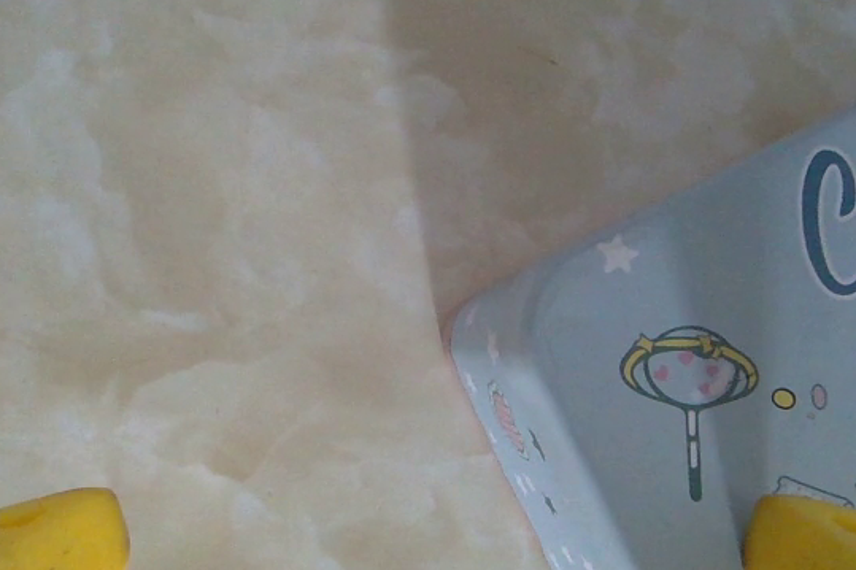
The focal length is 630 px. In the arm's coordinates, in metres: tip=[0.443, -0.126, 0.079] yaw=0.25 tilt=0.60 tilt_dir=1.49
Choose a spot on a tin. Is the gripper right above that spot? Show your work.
Tin: at (696, 327)
Going straight down, the gripper lands at: (377, 461)
Offset right in the picture ≈ 0.037 m
Offset up in the picture ≈ 0.030 m
Picture right, in the arm's axes = (cos(yaw), sin(yaw)) = (cos(0.25), sin(0.25)) = (0.969, 0.247)
Picture up, in the arm's axes = (-sin(yaw), cos(yaw)) = (-0.247, 0.969)
Move = offset right * picture right + offset up * picture up = 0.037 * (0.969, 0.247) + 0.030 * (-0.247, 0.969) = (0.028, 0.038) m
Goal = tip + move = (0.443, -0.126) + (0.028, 0.038) = (0.471, -0.088) m
Length of the move = sqrt(0.028^2 + 0.038^2) = 0.047 m
Lined up (within 0.02 m)? 0.047 >= 0.02, so no
